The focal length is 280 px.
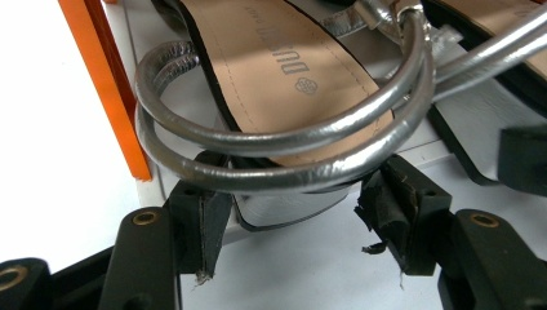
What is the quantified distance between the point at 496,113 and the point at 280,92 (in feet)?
0.32

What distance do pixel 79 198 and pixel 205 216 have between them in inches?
3.46

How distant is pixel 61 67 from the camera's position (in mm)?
149

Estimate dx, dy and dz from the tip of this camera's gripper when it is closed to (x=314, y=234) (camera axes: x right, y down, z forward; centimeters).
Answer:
(0.9, 3.0, 1.8)

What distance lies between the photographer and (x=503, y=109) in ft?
0.36

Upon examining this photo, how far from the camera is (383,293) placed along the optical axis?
0.12 m

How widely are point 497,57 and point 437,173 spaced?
0.259ft

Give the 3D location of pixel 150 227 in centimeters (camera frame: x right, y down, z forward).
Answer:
(-2.8, 1.6, 6.3)

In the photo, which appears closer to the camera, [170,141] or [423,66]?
[423,66]

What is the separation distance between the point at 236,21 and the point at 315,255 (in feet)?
0.34

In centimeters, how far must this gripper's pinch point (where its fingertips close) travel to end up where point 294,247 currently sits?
3.7

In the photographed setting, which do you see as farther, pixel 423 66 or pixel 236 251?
pixel 236 251

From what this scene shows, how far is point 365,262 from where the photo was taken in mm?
129

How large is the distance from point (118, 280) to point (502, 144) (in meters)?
0.14

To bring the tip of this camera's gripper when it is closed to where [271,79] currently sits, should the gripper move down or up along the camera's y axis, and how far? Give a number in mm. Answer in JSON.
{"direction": "up", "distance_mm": 28}

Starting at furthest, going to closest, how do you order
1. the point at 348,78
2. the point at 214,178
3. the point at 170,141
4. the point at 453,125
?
the point at 453,125, the point at 170,141, the point at 348,78, the point at 214,178

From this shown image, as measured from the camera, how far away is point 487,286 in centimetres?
4.9

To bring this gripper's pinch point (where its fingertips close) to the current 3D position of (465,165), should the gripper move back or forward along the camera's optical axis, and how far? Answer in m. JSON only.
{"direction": "forward", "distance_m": 0.028}

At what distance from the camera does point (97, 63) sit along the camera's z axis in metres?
0.09

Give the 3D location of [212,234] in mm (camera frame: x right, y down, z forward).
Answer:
(-17, 22, 76)

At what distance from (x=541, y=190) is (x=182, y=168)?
0.428 feet

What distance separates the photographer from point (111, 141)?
136 millimetres

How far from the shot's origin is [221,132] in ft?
0.20

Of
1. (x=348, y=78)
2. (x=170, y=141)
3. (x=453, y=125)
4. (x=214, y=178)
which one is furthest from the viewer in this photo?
(x=453, y=125)

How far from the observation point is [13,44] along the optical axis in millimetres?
151

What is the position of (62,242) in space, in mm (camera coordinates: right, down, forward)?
(-88, 36, 116)
